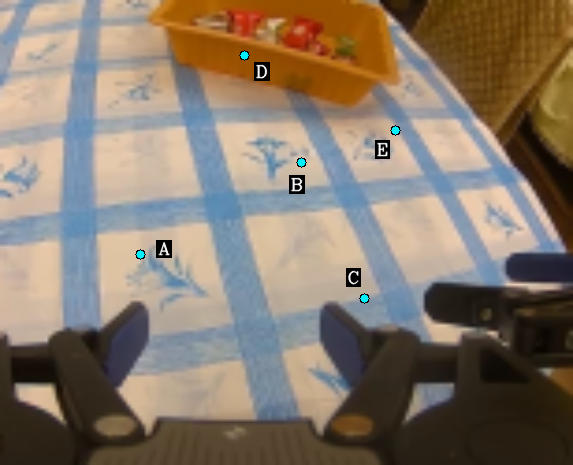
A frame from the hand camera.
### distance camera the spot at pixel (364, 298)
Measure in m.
0.311 m

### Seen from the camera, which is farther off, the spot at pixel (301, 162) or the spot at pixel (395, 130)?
The spot at pixel (395, 130)

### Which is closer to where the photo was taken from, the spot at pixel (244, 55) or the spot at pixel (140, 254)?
The spot at pixel (140, 254)

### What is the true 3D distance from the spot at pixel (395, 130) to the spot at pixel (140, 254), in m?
0.311 m

